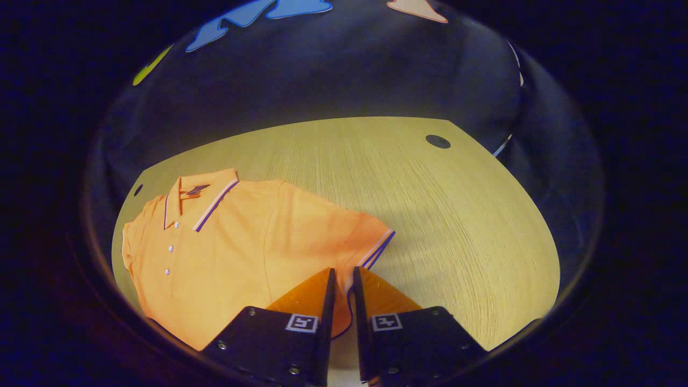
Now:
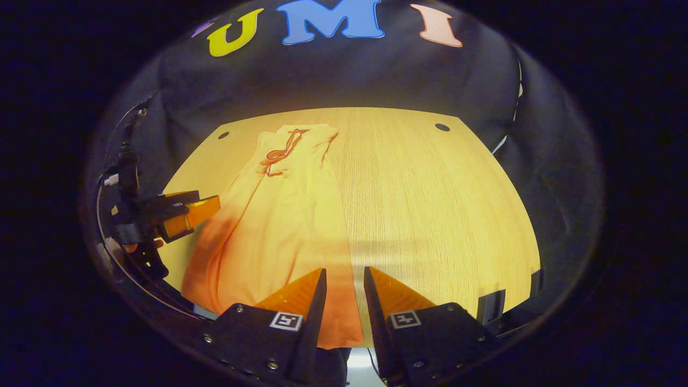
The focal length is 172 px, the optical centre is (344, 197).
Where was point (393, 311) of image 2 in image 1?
on the gripper
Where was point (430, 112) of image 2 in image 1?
[411, 117]
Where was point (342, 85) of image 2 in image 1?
[265, 91]
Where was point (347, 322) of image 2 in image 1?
out of view
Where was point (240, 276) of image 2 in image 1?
out of view
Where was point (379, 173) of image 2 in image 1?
hidden
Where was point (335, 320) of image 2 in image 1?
out of view
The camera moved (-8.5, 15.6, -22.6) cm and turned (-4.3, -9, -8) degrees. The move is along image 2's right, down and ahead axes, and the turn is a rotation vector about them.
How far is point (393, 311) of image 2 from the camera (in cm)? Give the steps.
Match in image 1: it moves with the camera, so can't triangulate
Depth ~ 7.7 cm
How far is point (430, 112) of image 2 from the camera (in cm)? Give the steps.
Match in image 1: (411, 117)
Lens distortion: too large to triangulate
Depth ~ 56.4 cm
